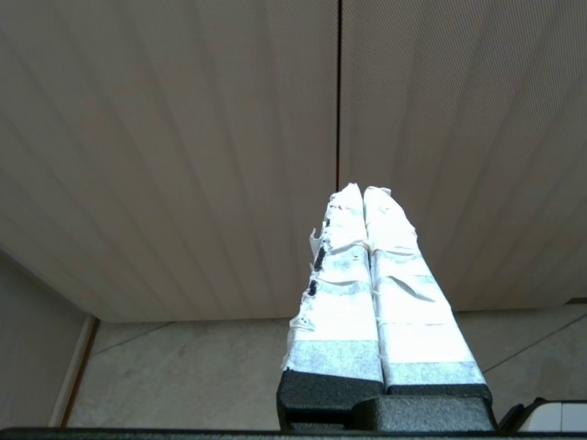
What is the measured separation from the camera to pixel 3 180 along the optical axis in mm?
424

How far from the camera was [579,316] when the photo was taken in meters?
0.729

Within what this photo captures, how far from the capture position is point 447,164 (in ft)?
1.262

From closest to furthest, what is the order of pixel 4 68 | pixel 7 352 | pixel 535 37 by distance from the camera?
pixel 535 37 → pixel 4 68 → pixel 7 352

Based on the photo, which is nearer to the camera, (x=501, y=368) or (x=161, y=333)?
(x=501, y=368)

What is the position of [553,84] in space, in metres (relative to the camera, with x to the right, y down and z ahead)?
(0.211, -0.111, 0.304)

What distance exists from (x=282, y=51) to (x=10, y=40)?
18.9 centimetres

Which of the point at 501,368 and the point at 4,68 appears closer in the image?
the point at 4,68

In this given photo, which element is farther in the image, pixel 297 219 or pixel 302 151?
pixel 297 219

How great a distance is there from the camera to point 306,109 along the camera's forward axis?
1.095ft

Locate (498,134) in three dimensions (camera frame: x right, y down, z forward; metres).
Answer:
(0.188, -0.079, 0.350)

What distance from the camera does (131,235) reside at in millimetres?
502

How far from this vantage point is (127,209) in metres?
0.457

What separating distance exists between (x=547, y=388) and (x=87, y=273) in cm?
78.2

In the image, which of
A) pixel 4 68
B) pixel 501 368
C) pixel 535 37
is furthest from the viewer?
pixel 501 368

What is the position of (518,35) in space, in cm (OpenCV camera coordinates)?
(16.2, -13.3, 27.2)

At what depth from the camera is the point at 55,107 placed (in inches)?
13.48

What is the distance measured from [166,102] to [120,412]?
23.81 inches

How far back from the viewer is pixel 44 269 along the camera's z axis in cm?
58.6

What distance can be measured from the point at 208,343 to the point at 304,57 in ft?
2.024

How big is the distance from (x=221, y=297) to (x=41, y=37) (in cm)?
44.6

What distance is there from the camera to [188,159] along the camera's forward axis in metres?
0.388

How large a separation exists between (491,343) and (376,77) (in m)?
0.621
